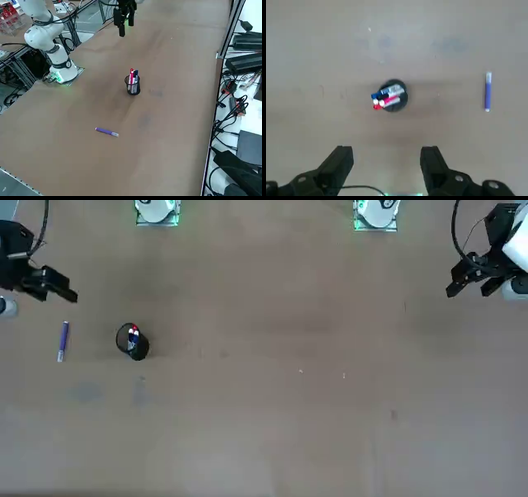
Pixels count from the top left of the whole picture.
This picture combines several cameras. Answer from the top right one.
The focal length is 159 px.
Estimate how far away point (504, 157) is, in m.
0.601
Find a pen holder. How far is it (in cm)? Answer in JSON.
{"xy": [393, 97], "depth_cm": 47.9}
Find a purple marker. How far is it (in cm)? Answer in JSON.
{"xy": [487, 91], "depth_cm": 53.3}
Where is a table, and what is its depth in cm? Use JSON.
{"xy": [315, 52], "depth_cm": 53.1}
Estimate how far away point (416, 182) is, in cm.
64.7
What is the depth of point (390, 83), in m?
0.521
